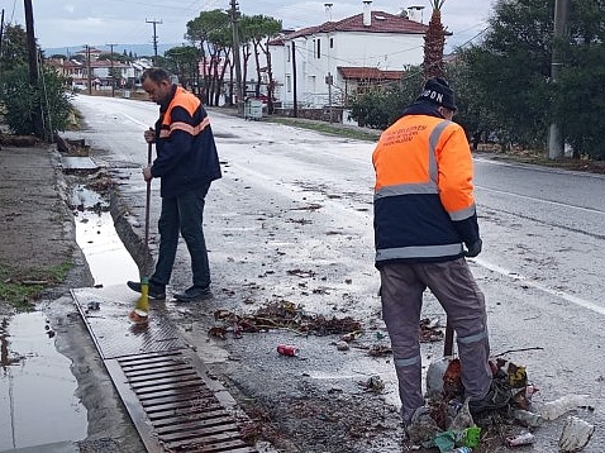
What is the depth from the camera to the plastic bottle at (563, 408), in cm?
491.8
